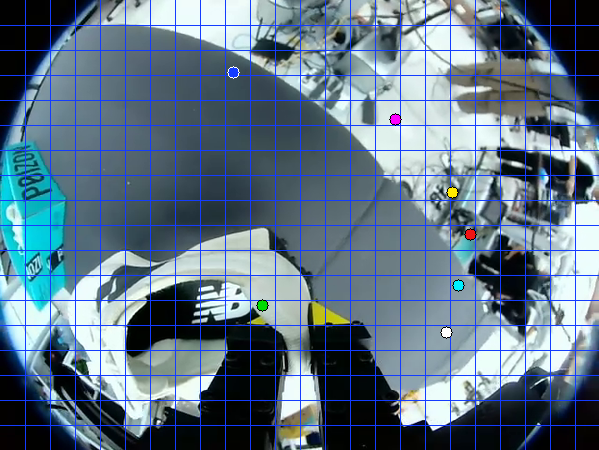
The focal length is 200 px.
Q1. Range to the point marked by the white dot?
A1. 58.6 cm.

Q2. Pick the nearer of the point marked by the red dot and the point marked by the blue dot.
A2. The point marked by the blue dot.

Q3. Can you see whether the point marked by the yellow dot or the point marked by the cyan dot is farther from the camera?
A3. The point marked by the yellow dot.

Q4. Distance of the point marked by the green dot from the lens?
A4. 8.6 cm.

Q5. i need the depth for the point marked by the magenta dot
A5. 101.9 cm.

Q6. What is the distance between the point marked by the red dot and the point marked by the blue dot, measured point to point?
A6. 199.3 cm.

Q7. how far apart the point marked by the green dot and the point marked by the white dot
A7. 90.7 cm.

